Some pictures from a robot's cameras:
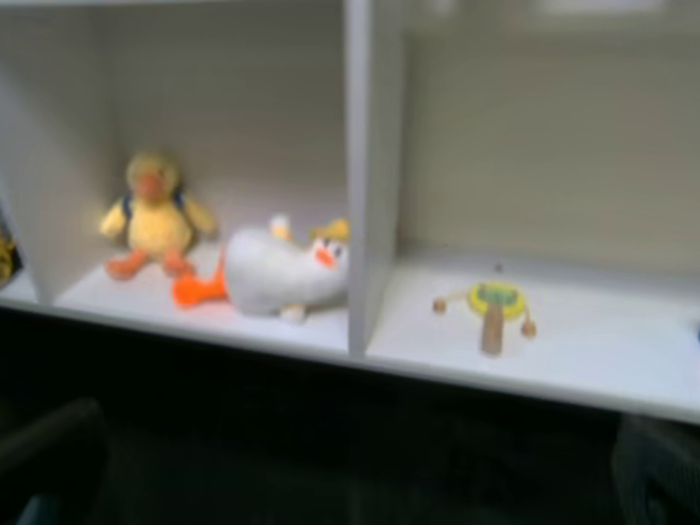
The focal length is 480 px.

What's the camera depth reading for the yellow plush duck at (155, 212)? 19.5 inches.
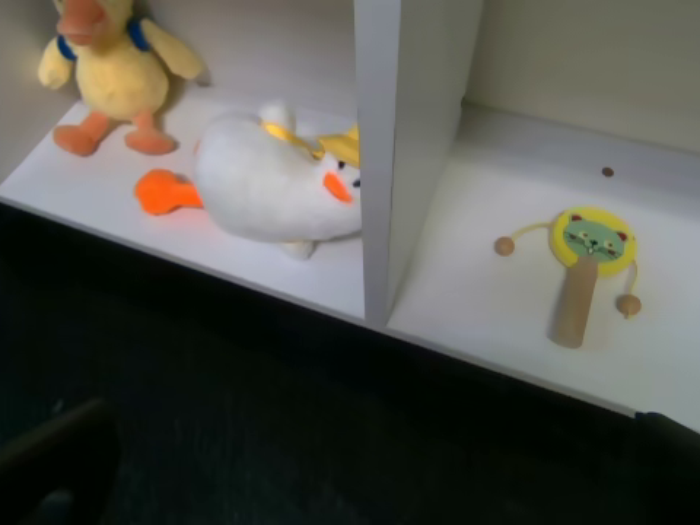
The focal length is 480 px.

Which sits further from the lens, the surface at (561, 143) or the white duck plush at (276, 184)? The surface at (561, 143).
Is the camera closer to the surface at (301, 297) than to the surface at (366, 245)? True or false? False.
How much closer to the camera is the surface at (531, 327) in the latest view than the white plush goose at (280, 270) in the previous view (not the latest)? 4.8 inches.
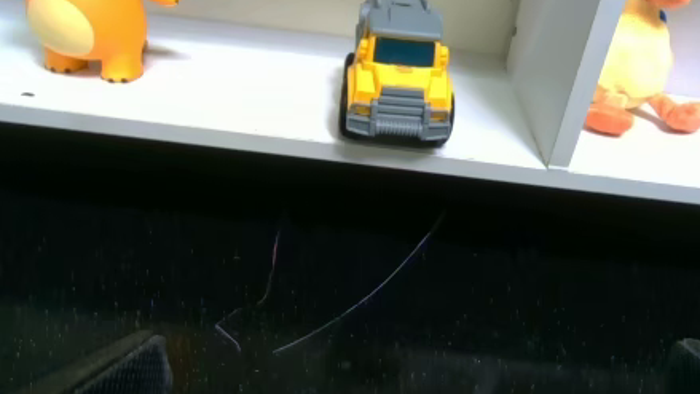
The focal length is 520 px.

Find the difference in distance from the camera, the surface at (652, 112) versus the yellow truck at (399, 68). 3.7 inches.
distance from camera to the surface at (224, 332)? 11.5 inches.
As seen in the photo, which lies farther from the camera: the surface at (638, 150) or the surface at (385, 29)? The surface at (638, 150).
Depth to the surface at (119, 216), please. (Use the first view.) 19.8 inches.
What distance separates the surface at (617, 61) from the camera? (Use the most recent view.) 13.0 inches.
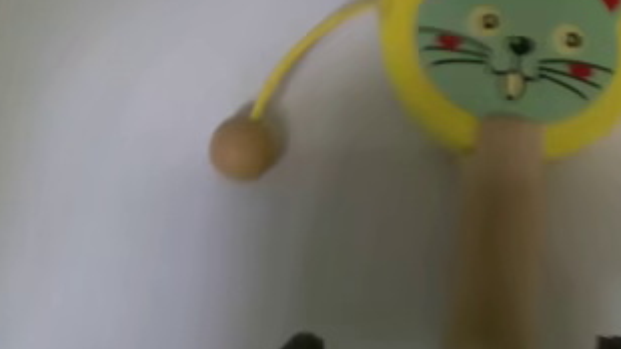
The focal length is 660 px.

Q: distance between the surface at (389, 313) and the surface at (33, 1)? 3.8 inches.
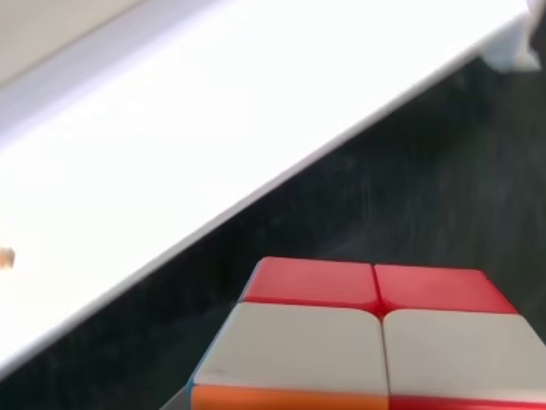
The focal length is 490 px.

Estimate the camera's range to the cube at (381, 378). 2.7 inches.
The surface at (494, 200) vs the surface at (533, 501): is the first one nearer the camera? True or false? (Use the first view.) False.
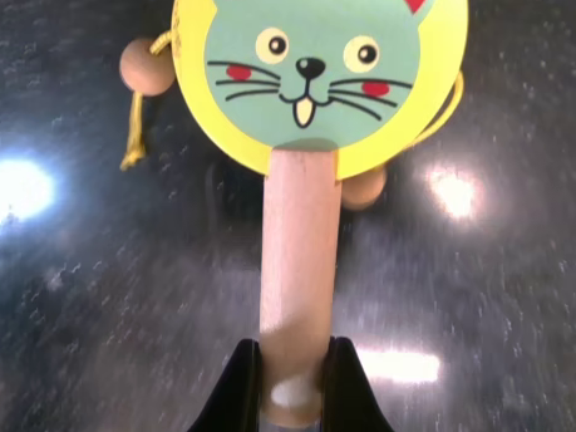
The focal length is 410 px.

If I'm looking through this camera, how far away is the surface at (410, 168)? 4.3 inches.
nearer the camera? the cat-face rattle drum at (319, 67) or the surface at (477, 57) The cat-face rattle drum at (319, 67).
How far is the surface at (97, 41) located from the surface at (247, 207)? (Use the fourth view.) 1.8 inches.
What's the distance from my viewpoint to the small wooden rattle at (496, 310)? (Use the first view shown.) 16.9 inches.
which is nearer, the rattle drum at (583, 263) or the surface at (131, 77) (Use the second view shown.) The rattle drum at (583, 263).
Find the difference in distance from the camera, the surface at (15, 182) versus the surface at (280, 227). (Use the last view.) 1.6 inches.
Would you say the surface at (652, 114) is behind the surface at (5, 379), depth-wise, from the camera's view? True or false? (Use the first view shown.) False.
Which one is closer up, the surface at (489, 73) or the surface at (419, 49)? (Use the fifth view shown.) The surface at (419, 49).
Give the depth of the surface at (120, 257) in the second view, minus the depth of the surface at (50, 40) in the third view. 4.3 inches.
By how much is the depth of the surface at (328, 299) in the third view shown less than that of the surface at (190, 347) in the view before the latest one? 2.5 inches.
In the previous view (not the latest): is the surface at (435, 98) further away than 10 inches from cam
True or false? True.
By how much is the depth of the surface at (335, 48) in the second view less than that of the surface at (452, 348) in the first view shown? 3.0 inches.
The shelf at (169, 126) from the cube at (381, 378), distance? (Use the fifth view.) 12.3 inches.
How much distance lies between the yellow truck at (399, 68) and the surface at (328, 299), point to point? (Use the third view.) 5.7 inches.
